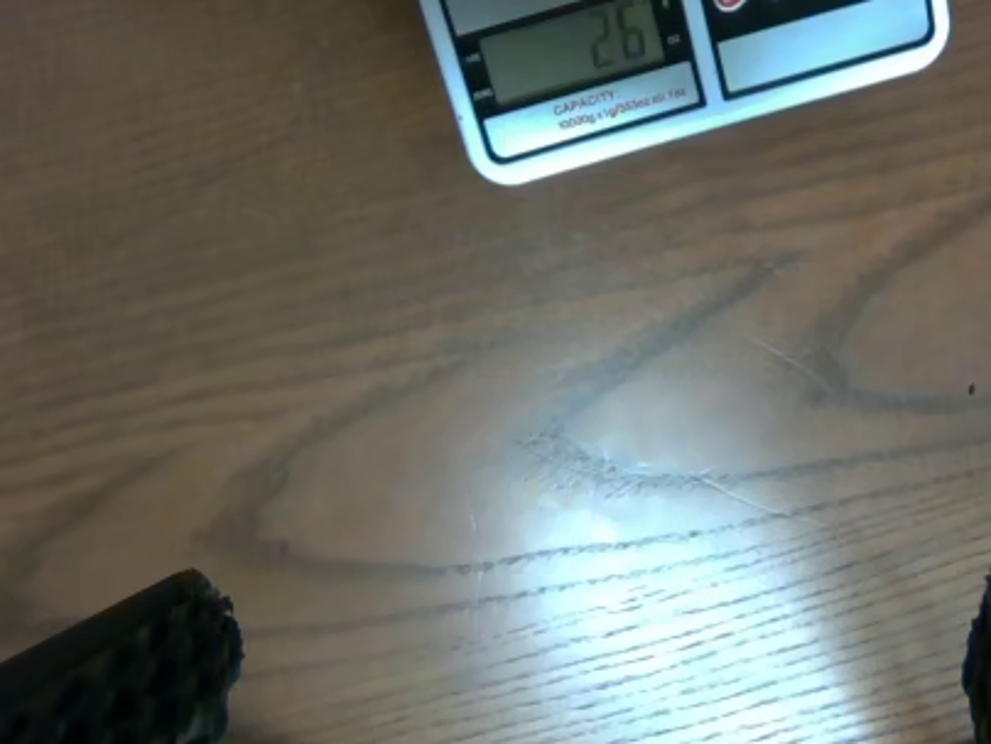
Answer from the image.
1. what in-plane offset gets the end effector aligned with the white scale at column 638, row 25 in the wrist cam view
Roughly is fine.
right by 0 inches, then up by 2 inches
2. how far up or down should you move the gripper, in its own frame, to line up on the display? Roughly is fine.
up by 2 inches
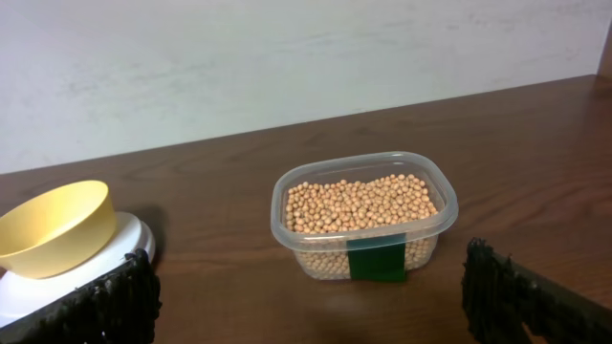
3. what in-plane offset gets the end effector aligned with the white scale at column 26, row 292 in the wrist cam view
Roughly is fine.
left by 10 inches, then down by 6 inches
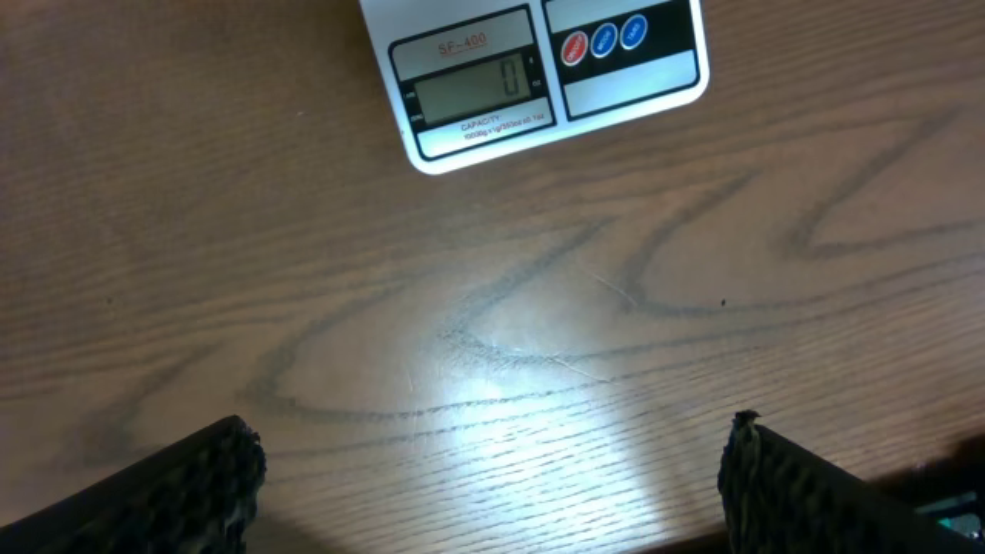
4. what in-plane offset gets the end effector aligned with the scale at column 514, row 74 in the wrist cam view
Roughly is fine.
right by 0 inches, then up by 2 inches
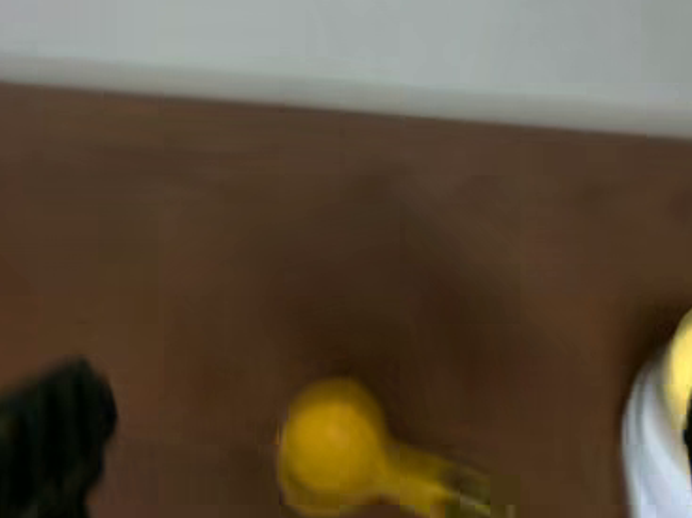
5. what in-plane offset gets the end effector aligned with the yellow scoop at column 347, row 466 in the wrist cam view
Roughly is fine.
left by 1 inch, then down by 10 inches
